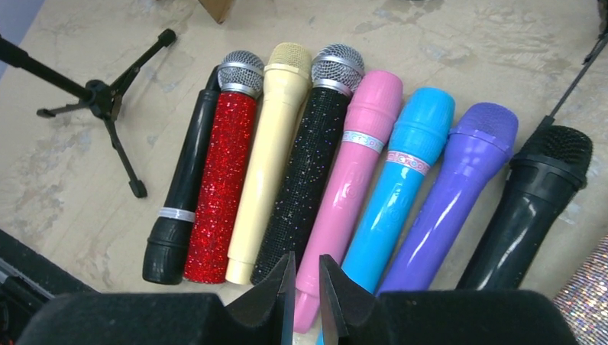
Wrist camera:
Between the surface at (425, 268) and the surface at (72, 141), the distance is forty-six centimetres.
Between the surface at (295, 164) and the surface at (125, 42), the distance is thirty-four centimetres.
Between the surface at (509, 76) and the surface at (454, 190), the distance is thirteen centimetres.
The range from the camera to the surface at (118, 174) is forty centimetres.
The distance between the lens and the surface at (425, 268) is twenty-five centimetres.
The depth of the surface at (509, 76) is twenty-nine centimetres.
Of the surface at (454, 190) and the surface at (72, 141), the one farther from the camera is the surface at (72, 141).
